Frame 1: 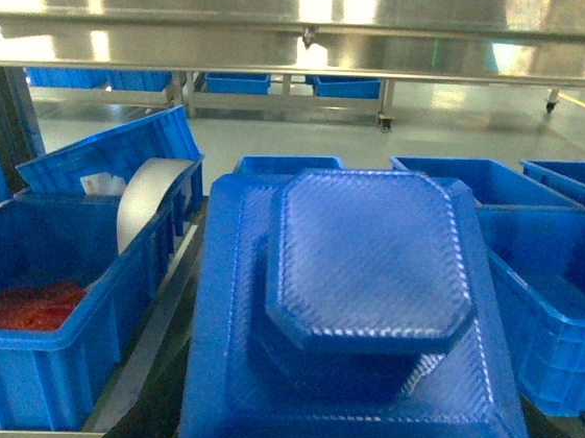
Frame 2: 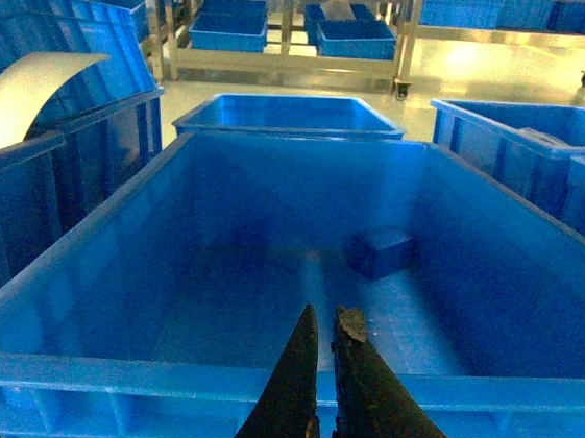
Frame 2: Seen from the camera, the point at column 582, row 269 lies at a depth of 25.9 centimeters.
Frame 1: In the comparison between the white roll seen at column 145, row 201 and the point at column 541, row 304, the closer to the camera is the point at column 541, row 304.
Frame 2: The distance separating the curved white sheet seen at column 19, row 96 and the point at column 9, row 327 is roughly 39.0 centimeters.
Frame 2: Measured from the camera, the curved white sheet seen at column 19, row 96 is 46.1 centimeters away.
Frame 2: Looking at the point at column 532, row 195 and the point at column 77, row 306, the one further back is the point at column 532, row 195.
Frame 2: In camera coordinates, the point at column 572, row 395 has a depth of 14.3 centimeters.
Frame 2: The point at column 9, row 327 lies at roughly 16.7 centimeters from the camera.
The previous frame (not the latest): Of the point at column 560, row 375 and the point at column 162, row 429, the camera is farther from the point at column 560, row 375.
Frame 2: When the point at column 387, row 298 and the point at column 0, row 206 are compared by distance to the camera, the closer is the point at column 0, row 206.
